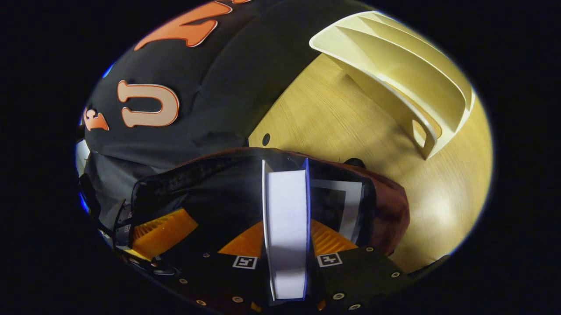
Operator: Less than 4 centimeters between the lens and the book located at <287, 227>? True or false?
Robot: False.
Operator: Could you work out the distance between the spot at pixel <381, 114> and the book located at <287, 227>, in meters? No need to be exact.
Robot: 0.28 meters.
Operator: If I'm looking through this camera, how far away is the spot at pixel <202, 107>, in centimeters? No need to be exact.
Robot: 42 centimeters.
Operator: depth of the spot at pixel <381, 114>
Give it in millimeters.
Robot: 210 millimeters.
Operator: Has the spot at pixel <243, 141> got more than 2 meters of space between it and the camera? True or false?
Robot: False.
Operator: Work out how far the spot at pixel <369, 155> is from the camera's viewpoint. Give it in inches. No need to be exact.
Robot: 9 inches.
